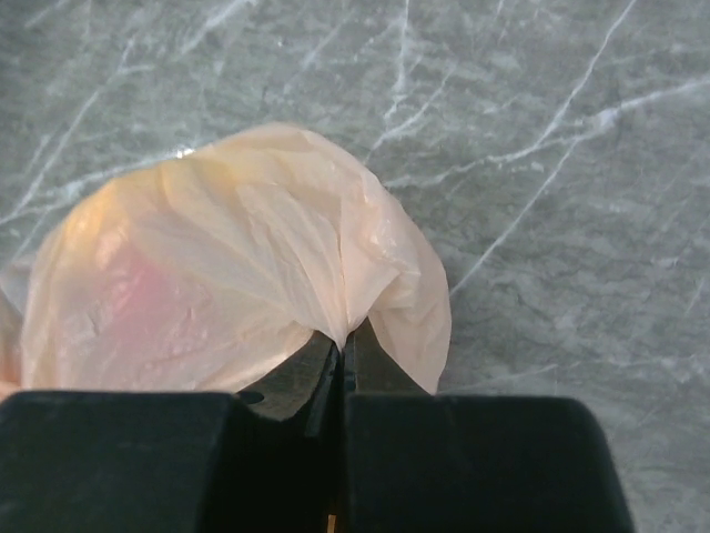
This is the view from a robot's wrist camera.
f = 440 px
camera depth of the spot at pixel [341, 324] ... 0.125 metres
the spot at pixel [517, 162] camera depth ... 0.295 metres
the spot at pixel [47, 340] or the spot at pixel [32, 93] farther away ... the spot at pixel [32, 93]
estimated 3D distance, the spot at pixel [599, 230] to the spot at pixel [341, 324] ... 0.236 metres
